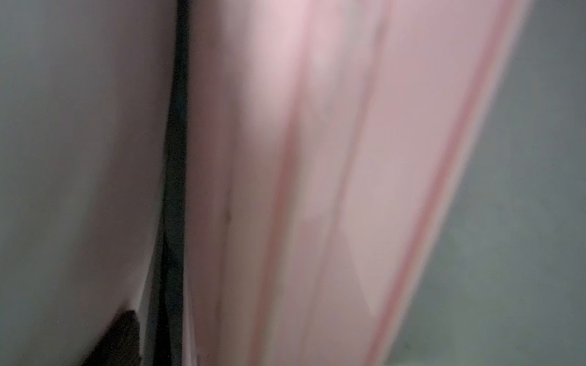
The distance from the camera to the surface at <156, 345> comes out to 0.094 m.
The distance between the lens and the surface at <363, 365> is 0.077 m.
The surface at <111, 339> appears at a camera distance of 0.070 m.
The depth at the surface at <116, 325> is 0.075 m.
